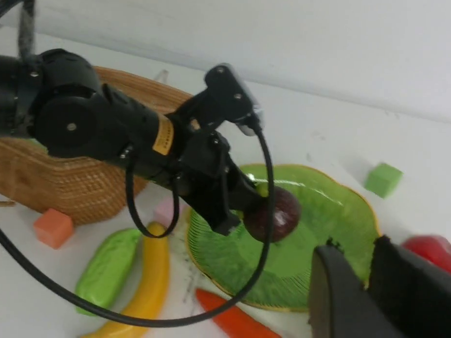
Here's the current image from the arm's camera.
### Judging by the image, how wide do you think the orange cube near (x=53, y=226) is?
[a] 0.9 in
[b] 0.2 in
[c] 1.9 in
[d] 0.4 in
[c] 1.9 in

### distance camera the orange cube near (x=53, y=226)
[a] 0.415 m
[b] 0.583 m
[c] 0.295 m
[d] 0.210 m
[b] 0.583 m

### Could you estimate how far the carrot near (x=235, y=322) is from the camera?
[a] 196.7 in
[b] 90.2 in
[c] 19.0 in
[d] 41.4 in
[c] 19.0 in

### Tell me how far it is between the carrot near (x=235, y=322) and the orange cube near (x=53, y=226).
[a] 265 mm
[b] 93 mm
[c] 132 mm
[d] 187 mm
[a] 265 mm

